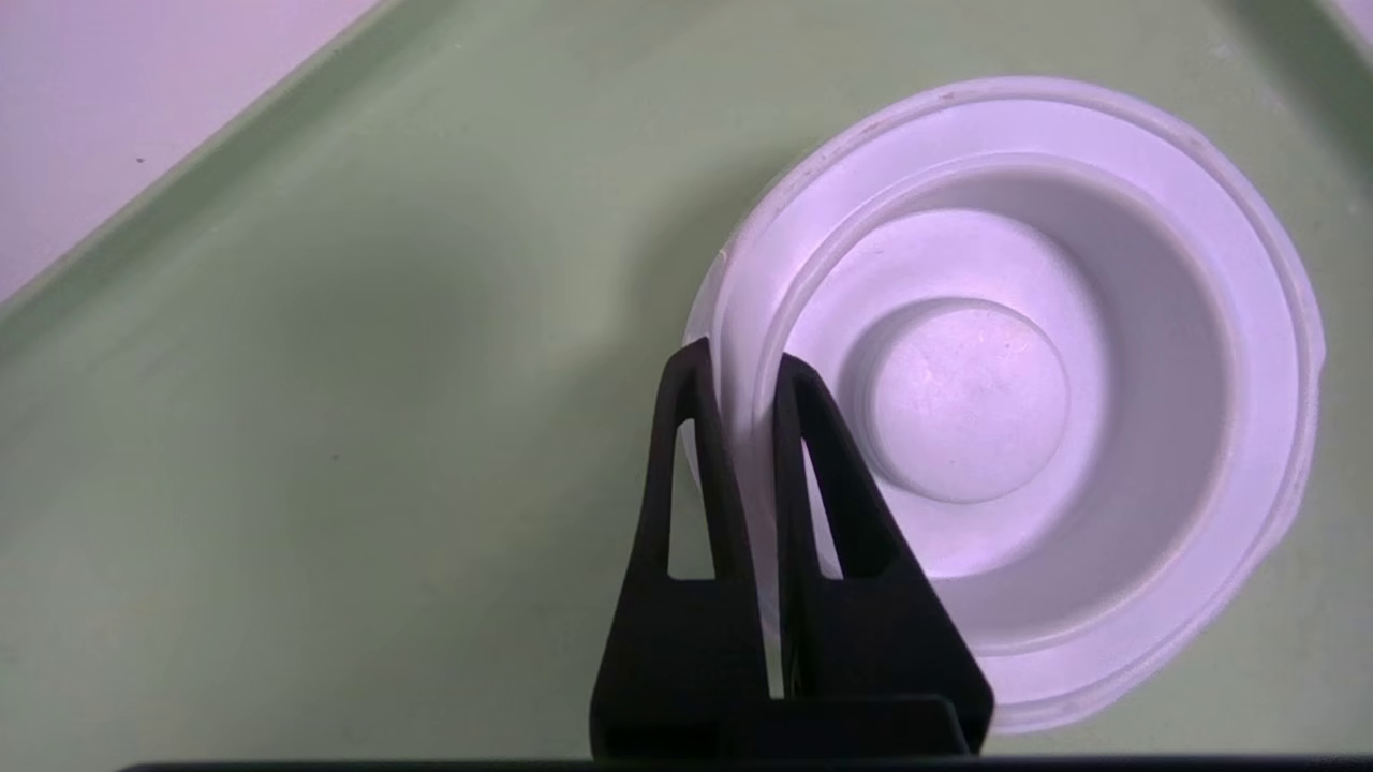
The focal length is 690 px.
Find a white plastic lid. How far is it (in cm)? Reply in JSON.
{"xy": [1017, 261], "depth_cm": 16.8}
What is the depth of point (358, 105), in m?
0.167
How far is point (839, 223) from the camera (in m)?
0.151
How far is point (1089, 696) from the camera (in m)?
0.152
